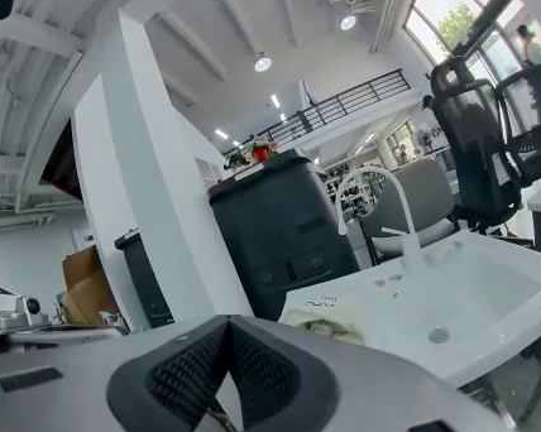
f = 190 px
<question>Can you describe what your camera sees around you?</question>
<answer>I'm in a bright, high-ceilinged indoor space with white walls, large windows and an upper level behind a dark railing. A white sink with a curved faucet is on the right, with a large dark bin-like container behind it and office-style chairs nearby. My own gripper shows at the bottom of the view.</answer>
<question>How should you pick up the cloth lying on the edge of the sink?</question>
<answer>Pinch a loose fold of the fabric from above and lift it slowly, keeping clear of the faucet.</answer>
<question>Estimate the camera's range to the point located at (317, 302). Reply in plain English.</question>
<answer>About 0.49 m from the camera.</answer>
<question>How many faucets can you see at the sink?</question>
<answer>Just one.</answer>
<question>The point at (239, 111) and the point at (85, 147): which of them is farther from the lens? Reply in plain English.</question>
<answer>The point at (239, 111) is further.</answer>
